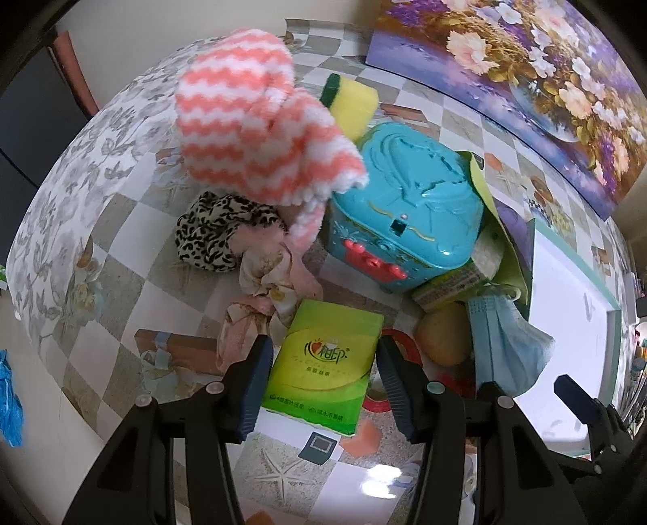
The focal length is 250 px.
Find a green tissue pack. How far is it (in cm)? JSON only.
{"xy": [318, 383], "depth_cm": 10.6}
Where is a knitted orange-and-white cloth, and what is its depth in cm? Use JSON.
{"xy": [257, 137], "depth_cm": 9.8}
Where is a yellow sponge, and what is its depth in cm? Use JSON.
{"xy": [351, 101], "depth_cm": 10.9}
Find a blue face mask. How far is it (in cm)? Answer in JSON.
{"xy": [513, 350], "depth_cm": 12.8}
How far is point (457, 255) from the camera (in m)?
0.10
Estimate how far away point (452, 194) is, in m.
0.11
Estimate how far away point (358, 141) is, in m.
0.12
